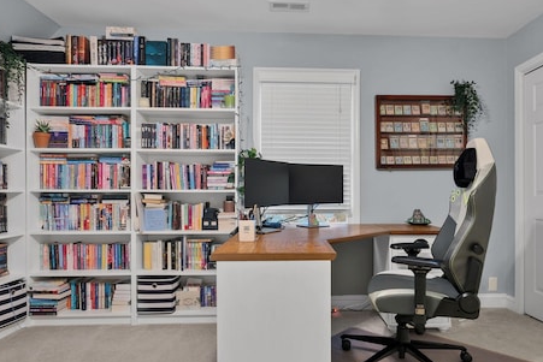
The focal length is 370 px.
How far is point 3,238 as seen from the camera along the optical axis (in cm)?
297

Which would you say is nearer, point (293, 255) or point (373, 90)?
point (293, 255)

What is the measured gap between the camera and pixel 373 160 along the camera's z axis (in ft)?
11.2

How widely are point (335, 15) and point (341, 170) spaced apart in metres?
1.29

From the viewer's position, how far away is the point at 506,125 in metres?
3.37

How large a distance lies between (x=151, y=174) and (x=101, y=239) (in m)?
0.80

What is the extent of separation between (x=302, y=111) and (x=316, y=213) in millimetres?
957

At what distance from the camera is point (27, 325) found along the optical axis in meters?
3.13

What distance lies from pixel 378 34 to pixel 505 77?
1272 millimetres

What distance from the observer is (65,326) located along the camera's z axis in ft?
10.2

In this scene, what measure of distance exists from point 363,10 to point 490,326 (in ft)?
9.00

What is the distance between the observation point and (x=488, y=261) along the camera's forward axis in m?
3.35

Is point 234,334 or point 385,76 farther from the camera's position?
point 385,76

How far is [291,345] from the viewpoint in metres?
1.74

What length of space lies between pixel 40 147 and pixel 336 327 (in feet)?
9.17

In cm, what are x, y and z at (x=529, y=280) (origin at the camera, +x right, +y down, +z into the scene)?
(224, 87, 308)

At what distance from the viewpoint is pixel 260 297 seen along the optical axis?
1.74 meters

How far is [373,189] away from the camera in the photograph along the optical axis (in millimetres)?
3418

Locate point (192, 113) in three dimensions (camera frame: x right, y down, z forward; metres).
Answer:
(-0.68, -0.58, 3.28)

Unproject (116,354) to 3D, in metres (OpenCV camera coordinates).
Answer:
(-1.03, 1.16, 2.56)

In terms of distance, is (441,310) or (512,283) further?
(512,283)
